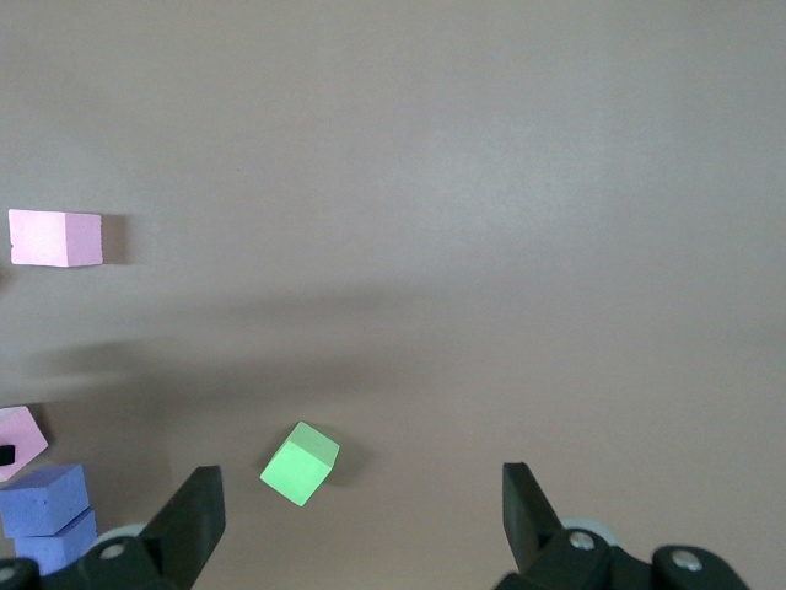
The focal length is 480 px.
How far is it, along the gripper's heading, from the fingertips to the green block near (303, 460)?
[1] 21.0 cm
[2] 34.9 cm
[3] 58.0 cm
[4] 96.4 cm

[2]

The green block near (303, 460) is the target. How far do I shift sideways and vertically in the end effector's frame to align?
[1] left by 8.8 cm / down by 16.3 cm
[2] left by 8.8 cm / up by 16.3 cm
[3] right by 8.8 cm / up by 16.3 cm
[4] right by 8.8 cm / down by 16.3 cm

[1]

